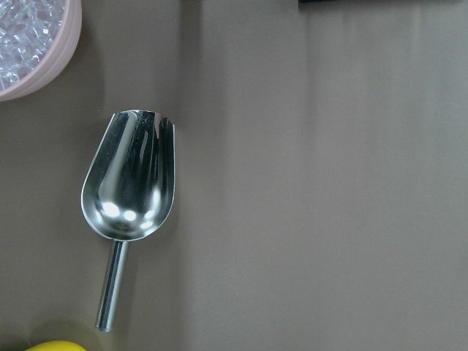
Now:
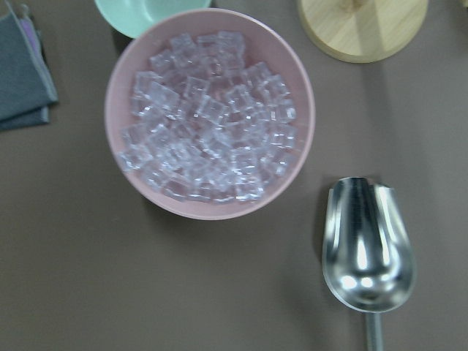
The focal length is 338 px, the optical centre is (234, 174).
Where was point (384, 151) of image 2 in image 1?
[185, 91]
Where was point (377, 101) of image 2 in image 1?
[188, 39]
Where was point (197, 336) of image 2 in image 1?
out of view
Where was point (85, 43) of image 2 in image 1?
out of view
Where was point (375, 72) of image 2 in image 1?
[191, 9]
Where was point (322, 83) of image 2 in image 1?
[136, 8]
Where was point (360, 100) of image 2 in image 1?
[171, 34]
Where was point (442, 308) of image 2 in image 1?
[213, 263]
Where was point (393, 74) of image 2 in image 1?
[209, 16]
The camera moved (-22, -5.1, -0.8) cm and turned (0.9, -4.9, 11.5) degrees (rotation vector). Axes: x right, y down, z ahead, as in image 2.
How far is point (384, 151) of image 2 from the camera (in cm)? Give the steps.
Same point in image 1: (185, 91)
Lens distortion: small
Corrected for the turn = (185, 91) rotated by (-0.9, 4.9, -11.5) degrees = (199, 106)
Disparity in x = 199 - 384 = -185 px
Pixels from centre = 199 - 234 = -35 px
Depth = (focal length * move right - pixels from centre * move ahead) / disparity = (338 * (-22) - (-35) * (-0.8)) / (-185) = (-7436 - 28) / (-185) = -7464 / (-185) = 40.3 cm
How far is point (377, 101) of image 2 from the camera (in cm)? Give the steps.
Same point in image 1: (188, 39)
Lens distortion: small
Corrected for the turn = (188, 39) rotated by (-0.9, 4.9, -11.5) degrees = (192, 55)
Disparity in x = 192 - 377 = -185 px
Pixels from centre = 192 - 234 = -42 px
Depth = (focal length * move right - pixels from centre * move ahead) / disparity = (338 * (-22) - (-42) * (-0.8)) / (-185) = (-7436 - 33.6) / (-185) = -7469.6 / (-185) = 40.4 cm
